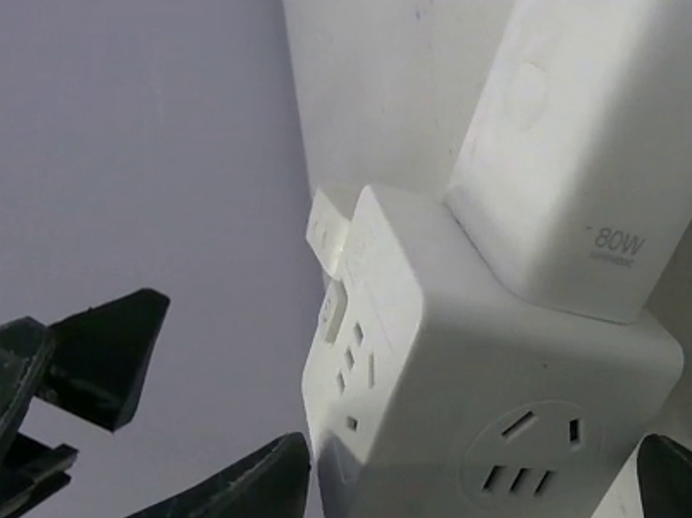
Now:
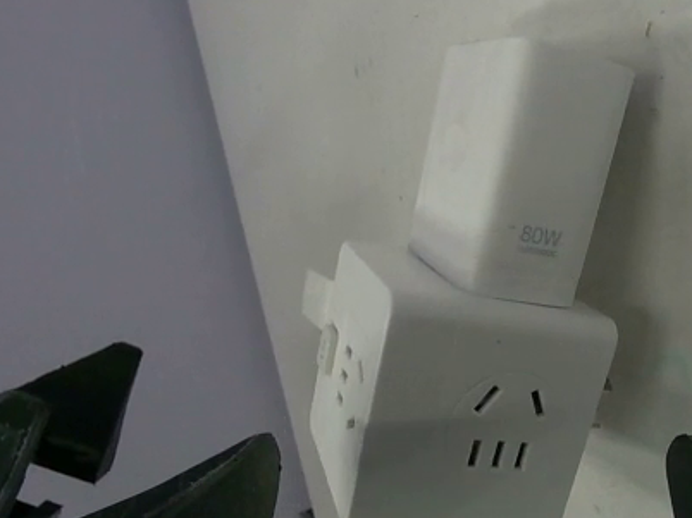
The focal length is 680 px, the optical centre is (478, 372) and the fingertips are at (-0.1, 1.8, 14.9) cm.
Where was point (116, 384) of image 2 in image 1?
[140, 331]
